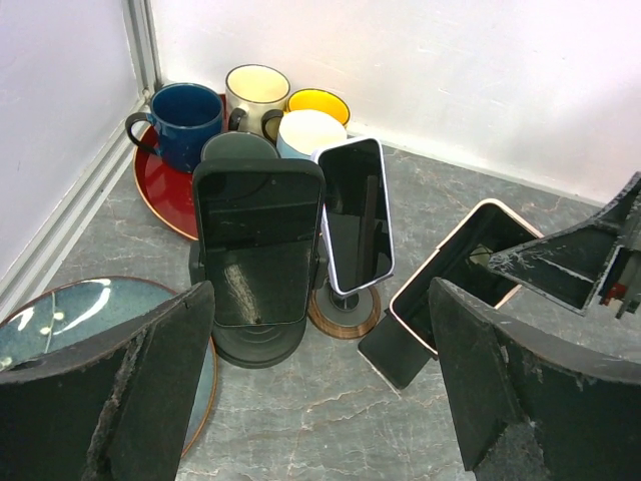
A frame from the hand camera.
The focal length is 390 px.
Find the blue plate. Give the pixel, then the depth in inches. Not visible? Then just say 'can't see it'.
column 60, row 321, 15.2 inches
camera to point column 457, row 329 distance pls
(Unit: inches)
4.7 inches.
So how far away from us is point column 240, row 237 in this picture? (Unit: inches)
9.6 inches from the camera.
Find a white-edged phone. Give the pixel, then the depth in inches. Not visible? Then just say 'can't see it'.
column 356, row 214, 15.1 inches
At what distance from the camera does the dark phone @ column 260, row 241 appear? (Unit: inches)
Not visible? Then just say 'can't see it'.
Maybe 9.7 inches.
